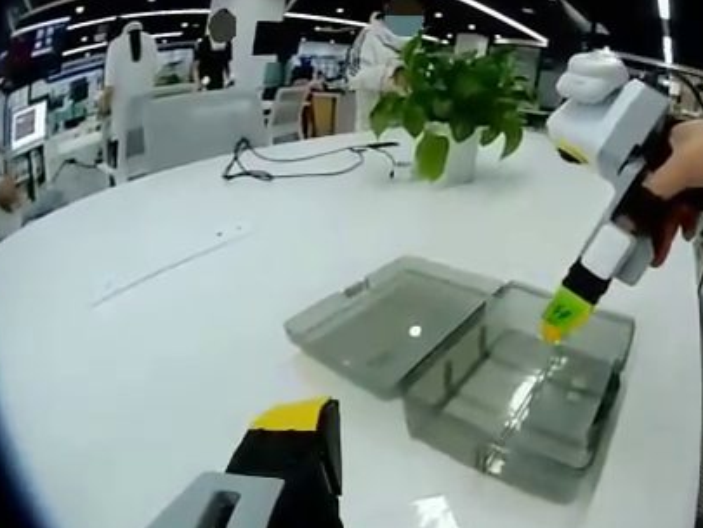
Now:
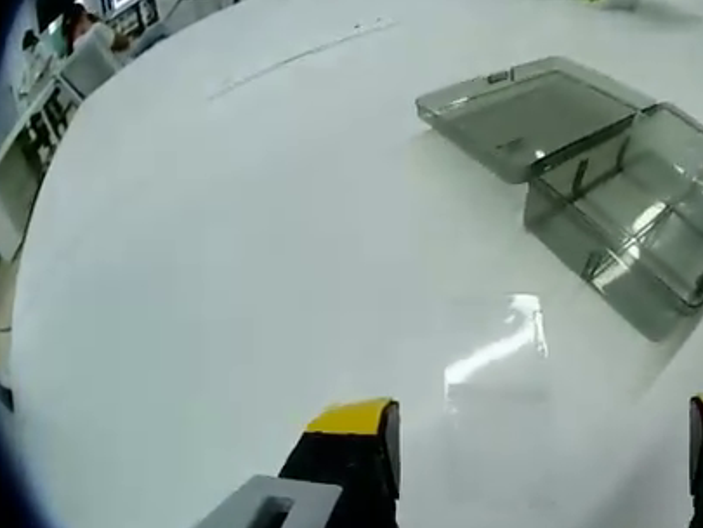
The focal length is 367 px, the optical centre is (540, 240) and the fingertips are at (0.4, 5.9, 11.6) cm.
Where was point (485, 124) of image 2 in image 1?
[351, 340]
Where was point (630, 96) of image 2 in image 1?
[479, 282]
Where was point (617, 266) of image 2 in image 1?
[503, 454]
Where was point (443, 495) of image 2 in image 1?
out of view
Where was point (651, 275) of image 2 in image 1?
[538, 455]
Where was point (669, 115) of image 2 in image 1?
[518, 292]
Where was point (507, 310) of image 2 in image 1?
[418, 515]
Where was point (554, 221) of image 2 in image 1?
[434, 426]
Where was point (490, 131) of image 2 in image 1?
[357, 347]
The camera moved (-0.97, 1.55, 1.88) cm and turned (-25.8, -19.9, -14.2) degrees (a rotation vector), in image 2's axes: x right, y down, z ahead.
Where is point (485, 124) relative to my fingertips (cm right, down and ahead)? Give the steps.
In image 1: (351, 340)
Lens distortion: too large to triangulate
Estimated depth ~ 24.8 cm
Right of the camera ~ -3.9 cm
Down from the camera ~ -8.3 cm
Offset = (right, down, depth) - fingertips = (-3.9, -8.3, 24.8) - (0.4, 5.9, 11.6) = (-4.3, -14.2, 13.2) cm
Is that point where the fingertips would close? no
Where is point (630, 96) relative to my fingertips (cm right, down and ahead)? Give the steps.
In image 1: (479, 282)
Lens distortion: too large to triangulate
Estimated depth ~ 29.5 cm
Right of the camera ~ 7.9 cm
Down from the camera ~ -12.6 cm
Offset = (right, down, depth) - fingertips = (7.9, -12.6, 29.5) - (0.4, 5.9, 11.6) = (7.5, -18.5, 17.9) cm
Is that point where the fingertips would close? no
